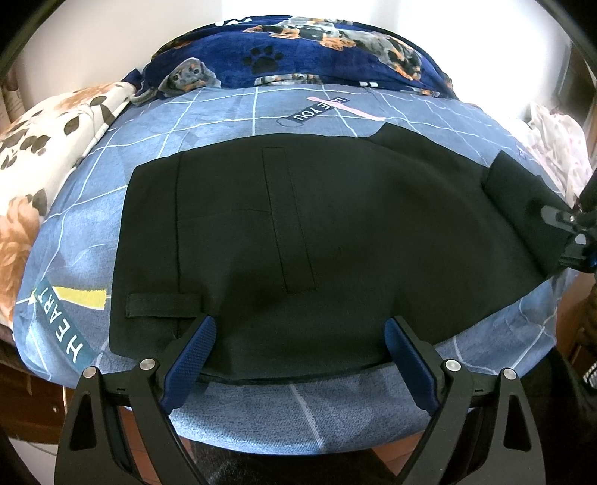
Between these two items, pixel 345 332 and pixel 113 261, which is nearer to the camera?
pixel 345 332

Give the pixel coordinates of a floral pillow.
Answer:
(41, 149)

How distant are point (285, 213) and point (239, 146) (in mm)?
73

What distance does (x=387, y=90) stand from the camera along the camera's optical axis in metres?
0.399

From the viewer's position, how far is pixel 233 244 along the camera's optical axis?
0.431 feet

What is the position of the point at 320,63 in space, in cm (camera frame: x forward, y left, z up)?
(34.2, -4.2, 37.4)

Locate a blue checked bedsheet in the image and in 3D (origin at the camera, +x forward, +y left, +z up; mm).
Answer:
(231,112), at (290, 102, 210)

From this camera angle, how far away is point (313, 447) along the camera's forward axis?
9.3 cm

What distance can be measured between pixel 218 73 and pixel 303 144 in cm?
34.2

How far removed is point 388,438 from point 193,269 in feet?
0.506

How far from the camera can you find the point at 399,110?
13.10 inches

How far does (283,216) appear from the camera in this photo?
0.144m

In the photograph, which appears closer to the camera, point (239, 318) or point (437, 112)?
point (239, 318)

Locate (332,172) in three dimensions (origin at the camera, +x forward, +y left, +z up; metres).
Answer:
(0.167, -0.025, 0.061)

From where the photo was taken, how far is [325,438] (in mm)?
96

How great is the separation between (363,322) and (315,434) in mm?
72

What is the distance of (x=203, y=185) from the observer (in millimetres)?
144

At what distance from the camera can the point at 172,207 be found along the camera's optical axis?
5.28 inches

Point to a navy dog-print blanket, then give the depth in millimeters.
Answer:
[299, 56], 326 millimeters

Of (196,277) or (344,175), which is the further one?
(344,175)
